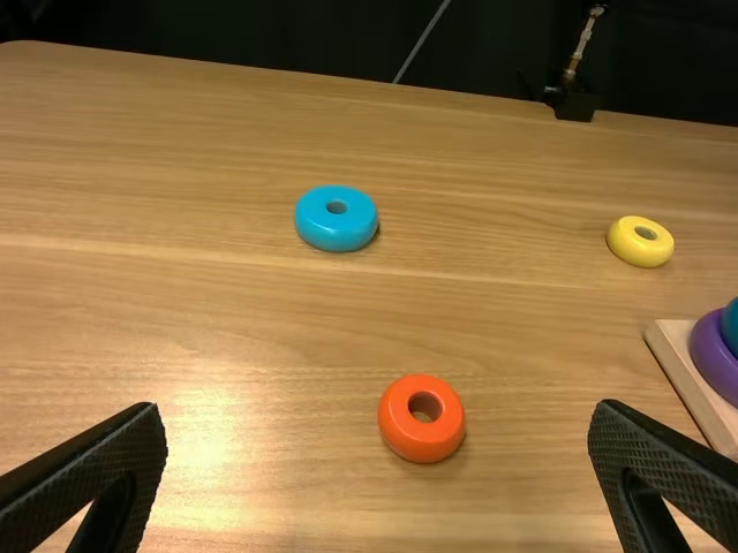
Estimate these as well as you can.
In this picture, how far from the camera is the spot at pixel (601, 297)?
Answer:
322 mm
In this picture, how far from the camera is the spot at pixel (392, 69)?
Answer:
638 mm
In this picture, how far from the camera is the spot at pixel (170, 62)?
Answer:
534 mm
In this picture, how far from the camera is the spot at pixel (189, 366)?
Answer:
240 mm
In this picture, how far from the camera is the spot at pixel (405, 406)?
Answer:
216 mm
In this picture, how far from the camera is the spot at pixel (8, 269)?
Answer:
273 mm
